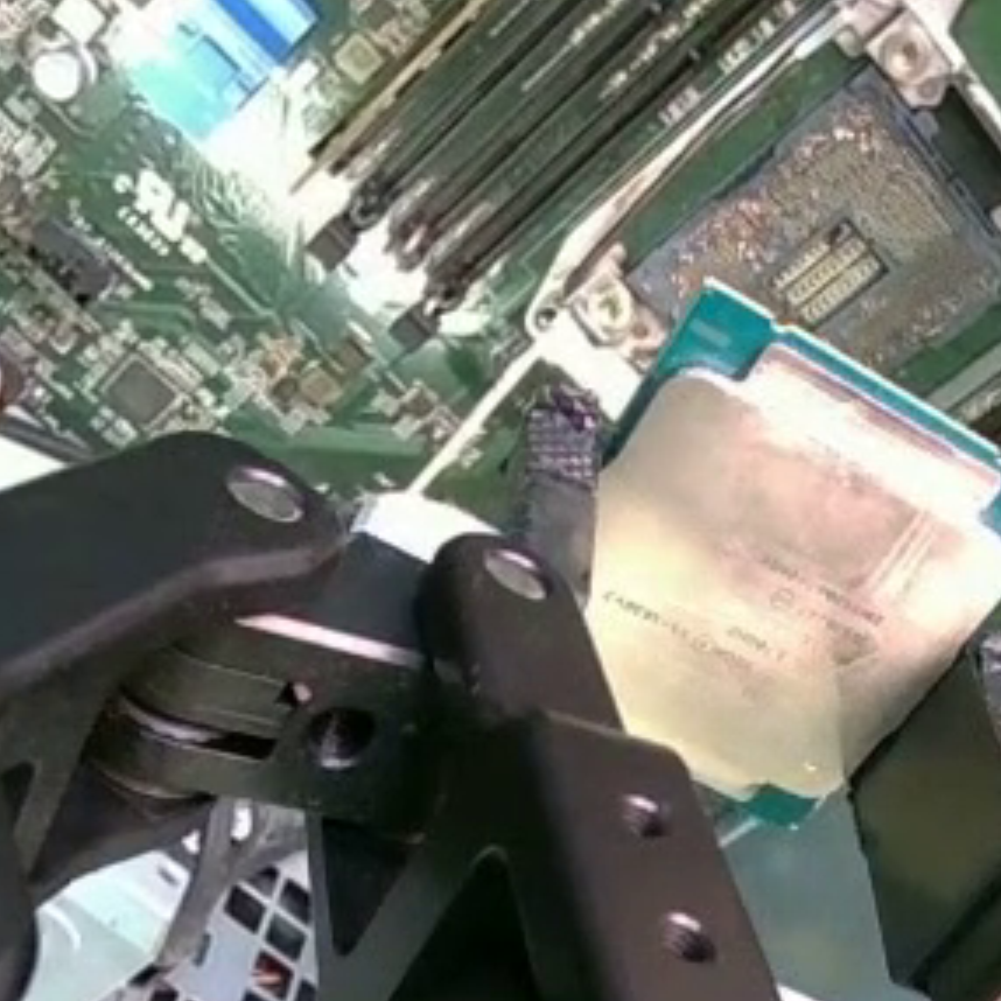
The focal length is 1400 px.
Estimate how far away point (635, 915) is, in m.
0.078
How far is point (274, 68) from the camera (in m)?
0.245
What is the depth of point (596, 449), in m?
0.141
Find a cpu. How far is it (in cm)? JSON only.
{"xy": [834, 537], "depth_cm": 14.0}
